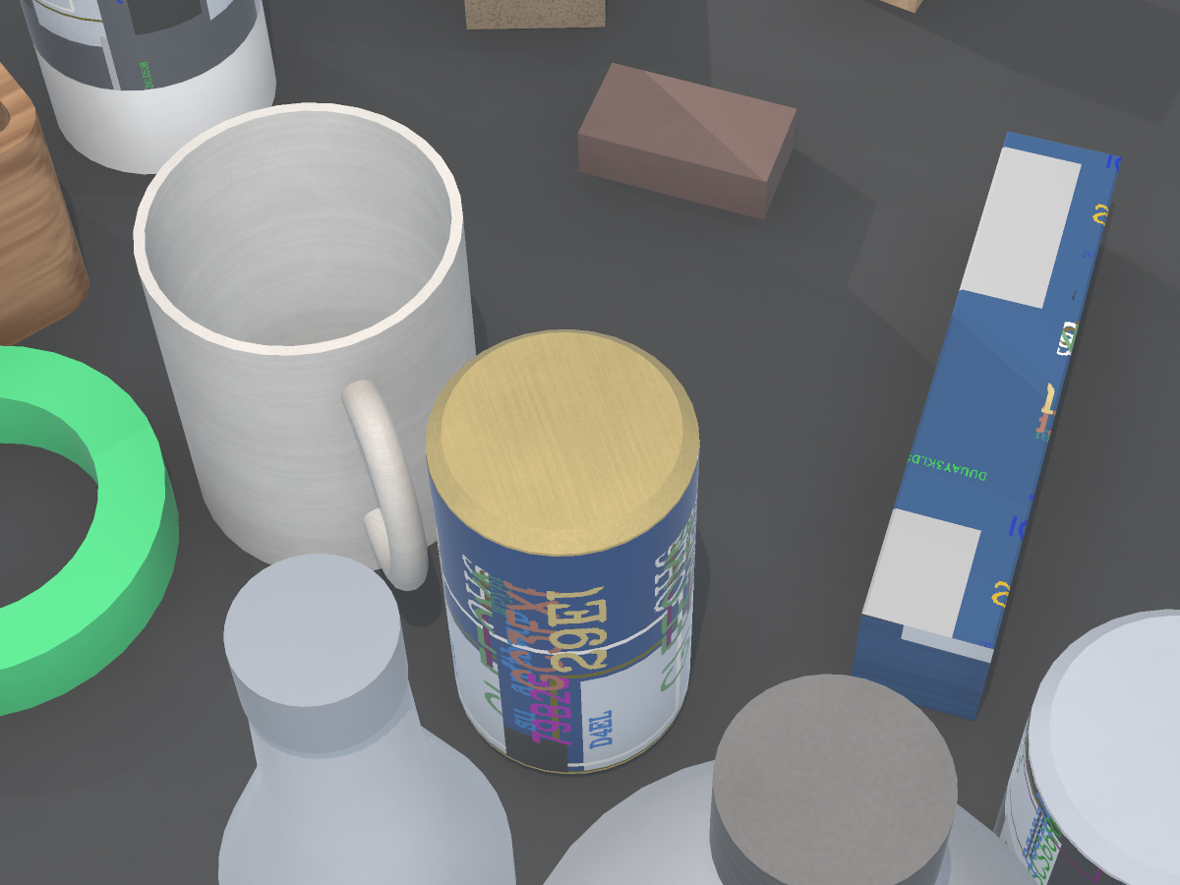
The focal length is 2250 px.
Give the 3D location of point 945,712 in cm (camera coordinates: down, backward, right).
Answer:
(7.5, -62.8, 9.9)

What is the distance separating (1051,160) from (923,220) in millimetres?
55

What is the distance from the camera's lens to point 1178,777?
1.628ft

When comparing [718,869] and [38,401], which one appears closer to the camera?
[718,869]

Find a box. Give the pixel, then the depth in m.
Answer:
[985,428], 0.633 m

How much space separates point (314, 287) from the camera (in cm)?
68.0

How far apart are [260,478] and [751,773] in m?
0.36

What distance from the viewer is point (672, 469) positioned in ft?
1.74

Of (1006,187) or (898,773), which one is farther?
(1006,187)

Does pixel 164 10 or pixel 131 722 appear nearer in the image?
pixel 131 722

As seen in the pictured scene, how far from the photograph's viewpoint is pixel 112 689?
0.64 meters

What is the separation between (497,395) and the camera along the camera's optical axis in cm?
54.3

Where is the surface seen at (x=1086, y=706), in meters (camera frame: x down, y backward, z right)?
(0.060, -0.506, 0.112)

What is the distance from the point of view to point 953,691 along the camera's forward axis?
2.026 feet

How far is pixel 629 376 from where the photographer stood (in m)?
0.55

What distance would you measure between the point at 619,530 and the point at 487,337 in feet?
0.64

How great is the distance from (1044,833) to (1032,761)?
0.02m

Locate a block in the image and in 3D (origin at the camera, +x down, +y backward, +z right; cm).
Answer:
[686, 141], at (-9.8, -72.8, 3.1)

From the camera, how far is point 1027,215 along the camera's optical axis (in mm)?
677
